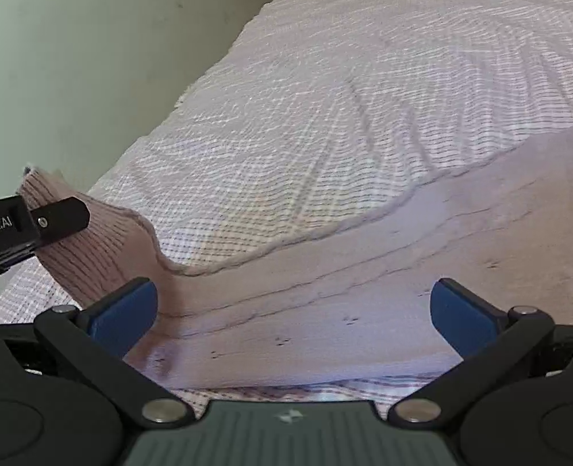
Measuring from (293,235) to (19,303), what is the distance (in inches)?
15.55

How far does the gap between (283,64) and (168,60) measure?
1929mm

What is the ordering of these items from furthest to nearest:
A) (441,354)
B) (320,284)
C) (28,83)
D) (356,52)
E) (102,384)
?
(28,83) → (356,52) → (320,284) → (441,354) → (102,384)

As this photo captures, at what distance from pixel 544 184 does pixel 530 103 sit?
0.115 meters

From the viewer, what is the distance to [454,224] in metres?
0.272

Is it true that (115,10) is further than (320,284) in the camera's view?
Yes

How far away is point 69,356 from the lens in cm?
7.2

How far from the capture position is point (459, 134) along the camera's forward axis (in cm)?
33.7

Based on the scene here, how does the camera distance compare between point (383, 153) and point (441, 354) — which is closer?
point (441, 354)

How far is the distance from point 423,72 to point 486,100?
0.374 ft

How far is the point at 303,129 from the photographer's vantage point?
469 mm

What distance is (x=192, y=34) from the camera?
2.459 meters

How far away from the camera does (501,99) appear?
1.134 ft

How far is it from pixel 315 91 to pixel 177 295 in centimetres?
32.6

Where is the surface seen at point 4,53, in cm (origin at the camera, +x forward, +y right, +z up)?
(148.3, -129.5, 77.8)

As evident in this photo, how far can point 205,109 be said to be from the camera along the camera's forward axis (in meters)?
0.671

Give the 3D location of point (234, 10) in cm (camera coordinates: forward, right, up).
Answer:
(278.1, -38.6, 162.0)

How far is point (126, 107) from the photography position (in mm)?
2081

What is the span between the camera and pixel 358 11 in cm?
72.7

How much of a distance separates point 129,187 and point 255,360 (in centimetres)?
38.2

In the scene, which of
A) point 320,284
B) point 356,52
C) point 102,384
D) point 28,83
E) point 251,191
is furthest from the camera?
point 28,83

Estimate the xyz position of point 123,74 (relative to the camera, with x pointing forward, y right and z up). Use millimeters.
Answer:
(2049, -883, 835)

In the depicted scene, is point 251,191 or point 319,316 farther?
point 251,191
